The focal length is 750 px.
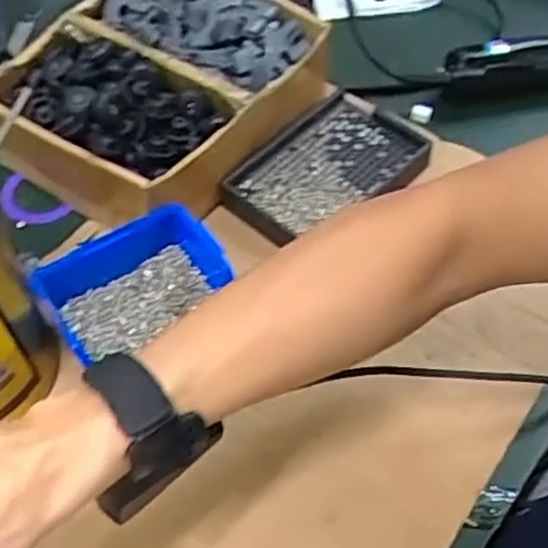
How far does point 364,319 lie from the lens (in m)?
0.351

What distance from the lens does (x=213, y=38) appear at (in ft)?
1.870

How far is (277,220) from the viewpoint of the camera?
0.531 meters

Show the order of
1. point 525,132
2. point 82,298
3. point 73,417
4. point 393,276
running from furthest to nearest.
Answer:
point 525,132 → point 82,298 → point 393,276 → point 73,417

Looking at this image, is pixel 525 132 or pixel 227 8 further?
pixel 525 132

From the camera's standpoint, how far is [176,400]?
30.8cm

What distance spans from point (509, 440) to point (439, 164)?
0.240 meters

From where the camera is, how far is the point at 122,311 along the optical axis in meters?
0.487

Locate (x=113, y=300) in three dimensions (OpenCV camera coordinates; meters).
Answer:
(-0.105, 0.017, 0.488)

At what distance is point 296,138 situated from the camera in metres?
0.579

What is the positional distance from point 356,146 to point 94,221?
0.664 ft

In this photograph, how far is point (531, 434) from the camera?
450 mm

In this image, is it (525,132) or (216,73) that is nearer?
(216,73)

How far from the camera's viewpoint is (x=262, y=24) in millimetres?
575

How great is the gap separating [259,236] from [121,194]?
0.100 metres

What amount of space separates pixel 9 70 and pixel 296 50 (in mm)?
205

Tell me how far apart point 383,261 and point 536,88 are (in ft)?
1.205

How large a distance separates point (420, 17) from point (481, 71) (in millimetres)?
129

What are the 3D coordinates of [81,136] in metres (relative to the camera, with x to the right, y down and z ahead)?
(-0.128, -0.090, 0.504)

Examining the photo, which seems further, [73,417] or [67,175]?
[67,175]

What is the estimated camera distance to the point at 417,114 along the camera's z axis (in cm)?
62.1

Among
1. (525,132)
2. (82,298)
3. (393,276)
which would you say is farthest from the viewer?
(525,132)

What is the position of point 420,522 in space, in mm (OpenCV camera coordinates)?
(84, 142, 420)
